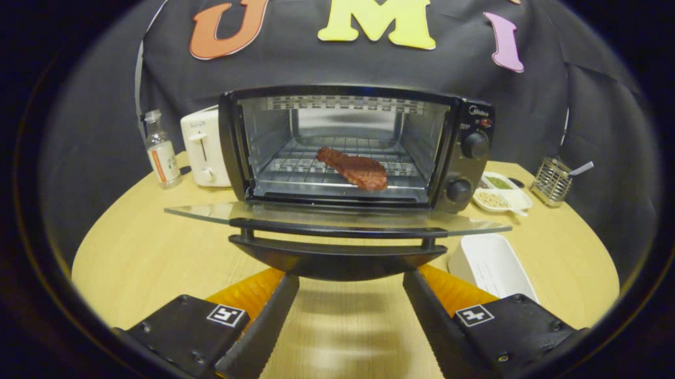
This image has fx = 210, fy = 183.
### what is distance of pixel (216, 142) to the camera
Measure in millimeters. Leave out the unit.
299

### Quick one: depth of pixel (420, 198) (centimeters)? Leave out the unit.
27.7

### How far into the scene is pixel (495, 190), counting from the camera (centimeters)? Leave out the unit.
33.2

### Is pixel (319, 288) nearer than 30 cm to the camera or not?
Yes.

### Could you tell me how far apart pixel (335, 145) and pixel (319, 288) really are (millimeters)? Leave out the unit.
329

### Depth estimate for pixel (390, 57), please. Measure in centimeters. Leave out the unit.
46.7

